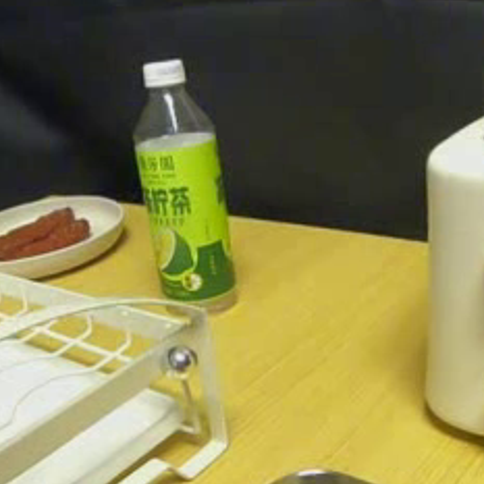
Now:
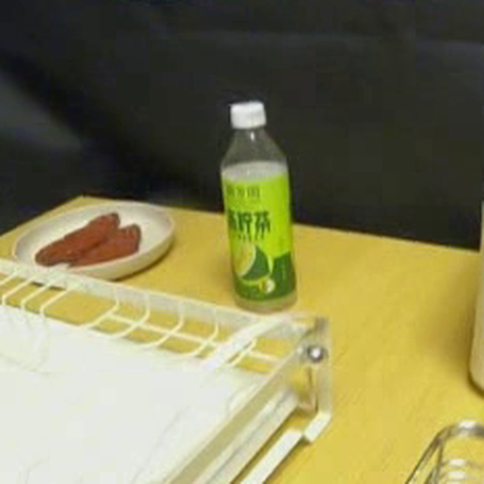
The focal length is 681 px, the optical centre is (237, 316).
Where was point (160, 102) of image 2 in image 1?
[128, 90]
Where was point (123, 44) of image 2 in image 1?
[90, 28]
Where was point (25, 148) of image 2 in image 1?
[4, 145]
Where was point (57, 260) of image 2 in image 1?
out of view
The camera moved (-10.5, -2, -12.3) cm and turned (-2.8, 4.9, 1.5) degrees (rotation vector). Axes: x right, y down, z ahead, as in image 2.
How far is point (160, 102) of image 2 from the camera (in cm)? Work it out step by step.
Same point in image 1: (128, 90)
Lens distortion: too large to triangulate
Depth by eye ≈ 87.4 cm
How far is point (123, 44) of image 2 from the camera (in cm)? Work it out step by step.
Same point in image 1: (90, 28)
Lens distortion: too large to triangulate
Depth by eye ≈ 84.5 cm
